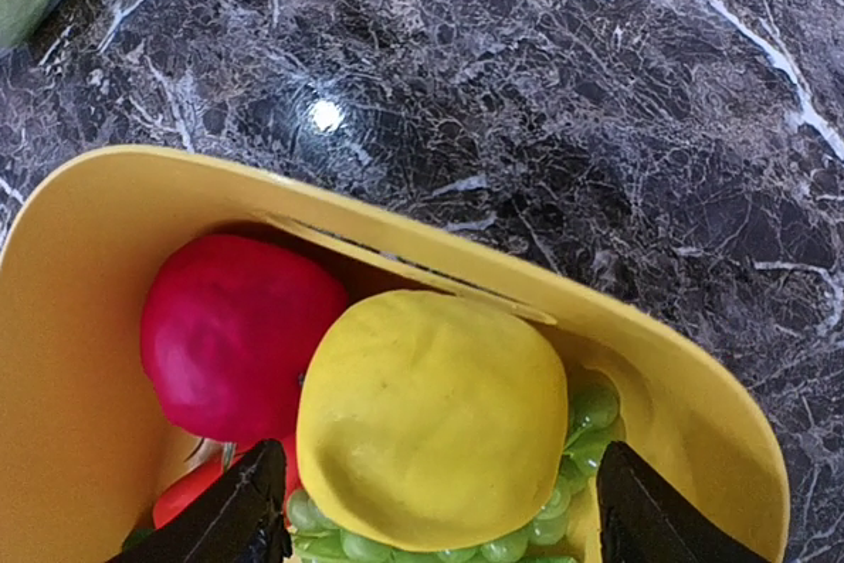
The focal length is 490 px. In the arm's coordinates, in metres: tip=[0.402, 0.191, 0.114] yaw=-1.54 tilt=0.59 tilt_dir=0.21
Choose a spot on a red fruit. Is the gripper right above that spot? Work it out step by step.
Red fruit: pixel (237, 315)
Where the gripper would land: (442, 470)
Error right in the picture: about -0.062 m
Error up in the picture: about 0.030 m
Picture right, in the arm's axes = (cos(yaw), sin(yaw)) = (cos(-1.54), sin(-1.54)) = (0.031, -1.000)
Picture up, in the arm's axes = (-sin(yaw), cos(yaw)) = (1.000, 0.031)
Move = error right * picture right + error up * picture up = -0.062 * (0.031, -1.000) + 0.030 * (1.000, 0.031) = (0.028, 0.063) m
Goal = tip + move = (0.402, 0.191) + (0.028, 0.063) = (0.430, 0.254) m
Length of the move = sqrt(0.028^2 + 0.063^2) = 0.069 m
Lined up (within 0.02 m)? 0.069 >= 0.02, so no
